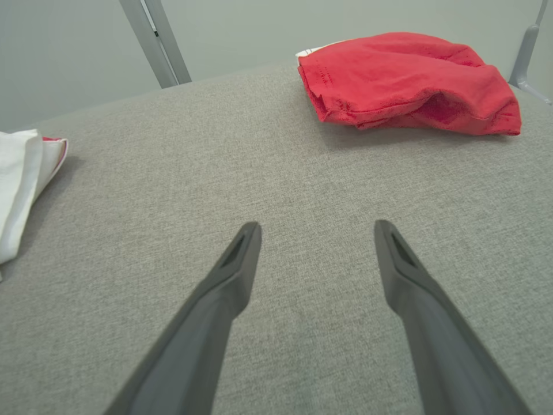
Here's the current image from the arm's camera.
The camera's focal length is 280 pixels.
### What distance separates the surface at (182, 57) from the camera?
I'd say 67.3 cm.

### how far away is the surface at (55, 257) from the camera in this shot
Close to 19.6 cm.

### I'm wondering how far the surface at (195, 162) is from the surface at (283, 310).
Roughly 14.7 cm.

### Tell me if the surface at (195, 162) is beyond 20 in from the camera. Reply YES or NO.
NO

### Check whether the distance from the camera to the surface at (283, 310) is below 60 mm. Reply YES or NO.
NO

